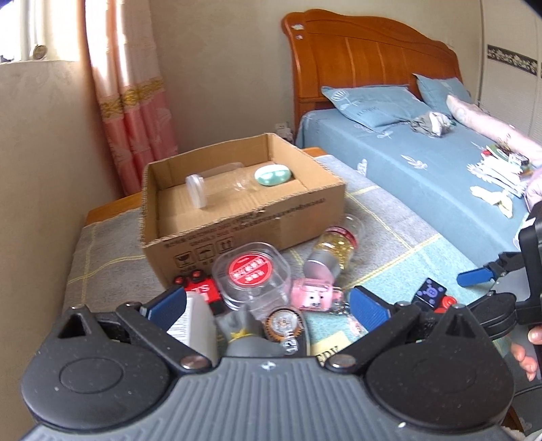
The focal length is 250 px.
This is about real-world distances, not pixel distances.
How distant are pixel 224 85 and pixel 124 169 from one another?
830 mm

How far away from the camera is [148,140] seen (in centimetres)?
67.3

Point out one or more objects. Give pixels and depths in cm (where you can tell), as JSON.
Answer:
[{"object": "clear jar", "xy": [203, 185]}, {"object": "white bottle", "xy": [195, 322], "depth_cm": 18.8}, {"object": "red toy", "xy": [200, 288]}, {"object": "grey figurine", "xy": [242, 331], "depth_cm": 20.3}, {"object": "round tape dispenser", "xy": [283, 326], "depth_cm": 23.3}, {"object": "cardboard box", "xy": [244, 227], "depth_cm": 27.3}]

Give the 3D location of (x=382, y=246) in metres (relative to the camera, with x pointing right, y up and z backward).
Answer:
(0.157, -0.025, -0.319)

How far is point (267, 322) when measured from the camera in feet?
0.78

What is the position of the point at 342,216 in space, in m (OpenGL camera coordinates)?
(0.102, 0.016, -0.332)

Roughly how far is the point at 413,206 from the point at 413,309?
76.0cm

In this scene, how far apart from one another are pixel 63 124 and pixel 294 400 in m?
0.61

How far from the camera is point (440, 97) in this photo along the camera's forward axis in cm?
127.4

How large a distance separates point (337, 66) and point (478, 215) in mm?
1122

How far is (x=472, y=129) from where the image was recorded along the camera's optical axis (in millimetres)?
1126

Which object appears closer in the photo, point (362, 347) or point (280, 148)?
point (362, 347)

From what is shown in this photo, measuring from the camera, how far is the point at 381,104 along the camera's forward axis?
112.7cm

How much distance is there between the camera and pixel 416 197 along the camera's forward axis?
0.69 m

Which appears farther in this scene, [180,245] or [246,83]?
[246,83]

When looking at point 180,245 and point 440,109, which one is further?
point 440,109

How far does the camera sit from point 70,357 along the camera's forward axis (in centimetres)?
4.9

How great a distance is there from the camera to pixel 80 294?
0.903 feet
